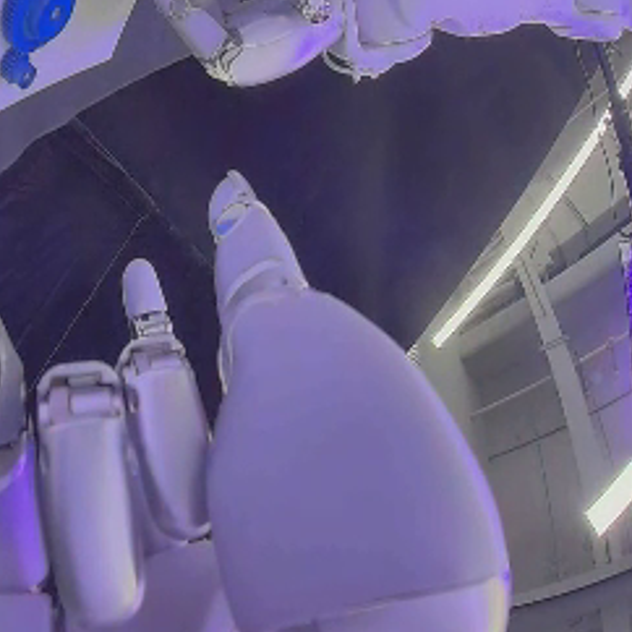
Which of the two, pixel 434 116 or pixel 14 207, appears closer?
pixel 14 207

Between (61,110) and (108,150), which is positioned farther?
(108,150)

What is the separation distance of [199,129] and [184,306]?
35.6 centimetres

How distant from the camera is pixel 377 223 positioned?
971 mm

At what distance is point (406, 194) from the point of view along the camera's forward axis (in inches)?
37.14

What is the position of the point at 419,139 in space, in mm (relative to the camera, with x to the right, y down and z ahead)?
(274, -359, 870)

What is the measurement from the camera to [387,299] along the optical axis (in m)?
1.11

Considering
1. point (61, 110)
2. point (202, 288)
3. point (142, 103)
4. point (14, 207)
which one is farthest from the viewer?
point (202, 288)

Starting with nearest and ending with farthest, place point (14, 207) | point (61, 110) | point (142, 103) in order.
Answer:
point (61, 110)
point (14, 207)
point (142, 103)

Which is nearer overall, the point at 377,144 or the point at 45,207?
the point at 45,207

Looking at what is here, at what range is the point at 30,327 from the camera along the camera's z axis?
0.57 metres

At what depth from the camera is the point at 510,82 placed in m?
0.82

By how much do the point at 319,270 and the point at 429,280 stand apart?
14.18 inches

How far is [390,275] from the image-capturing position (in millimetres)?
1070

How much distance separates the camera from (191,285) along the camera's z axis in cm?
88.8

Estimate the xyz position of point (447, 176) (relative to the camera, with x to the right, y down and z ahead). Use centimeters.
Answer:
(36.9, -30.4, 93.3)

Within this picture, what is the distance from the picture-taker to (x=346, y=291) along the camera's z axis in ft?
3.50

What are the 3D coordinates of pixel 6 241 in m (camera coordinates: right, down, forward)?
(-0.595, -0.125, 0.513)

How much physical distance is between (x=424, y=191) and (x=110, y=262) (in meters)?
0.83

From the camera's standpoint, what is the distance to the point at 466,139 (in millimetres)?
888

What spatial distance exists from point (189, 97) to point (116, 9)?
505 millimetres

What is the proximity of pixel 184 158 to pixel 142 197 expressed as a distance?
138 mm

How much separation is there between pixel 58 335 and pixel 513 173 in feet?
4.09
